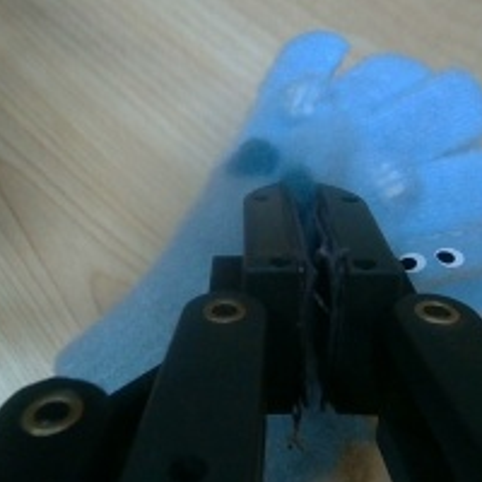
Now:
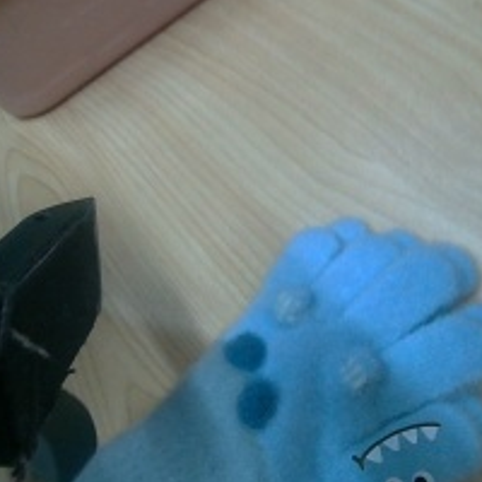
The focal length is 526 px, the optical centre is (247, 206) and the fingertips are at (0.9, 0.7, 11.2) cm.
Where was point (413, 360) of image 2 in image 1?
[448, 185]
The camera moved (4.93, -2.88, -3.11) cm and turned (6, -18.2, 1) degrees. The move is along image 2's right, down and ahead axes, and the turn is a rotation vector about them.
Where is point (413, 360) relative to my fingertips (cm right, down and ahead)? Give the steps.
Same point in image 1: (448, 185)
Lens distortion: small
Without the rotation = (448, 185) rotated by (-6, 18.2, -1) degrees = (675, 236)
Parallax in x = 675 - 413 = 262 px
Pixels from centre = 675 - 247 = 428 px
Depth = (focal length * move right - pixels from centre * move ahead) / parallax = (526 * 4.93 - 428 * (-3.11)) / 262 = (2593.18 - (-1331.08)) / 262 = 3924.26 / 262 = 15.0 cm
Right of the camera = (x - centre x) * depth / focal length = (413 - 247) * 15.0 / 526 = 4.7 cm
Down from the camera = (y - centre y) * depth / focal length = (360 - 206) * 15.0 / 526 = 4.4 cm
Offset = (right, down, depth) - fingertips = (4.7, 4.4, 15.0) - (0.9, 0.7, 11.2) = (3.8, 3.7, 3.8) cm
Would closing now pinch that exact spot? no
